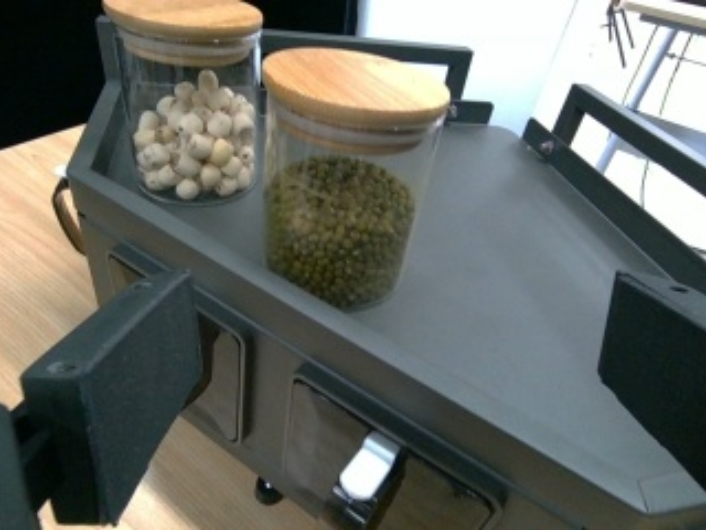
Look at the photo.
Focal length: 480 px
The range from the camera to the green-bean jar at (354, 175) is 0.161 metres.
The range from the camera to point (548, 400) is 0.178 metres.
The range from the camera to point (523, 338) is 0.202 metres.
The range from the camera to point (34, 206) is 0.424 metres.
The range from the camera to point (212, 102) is 0.217 metres.
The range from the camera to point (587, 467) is 0.135 metres.
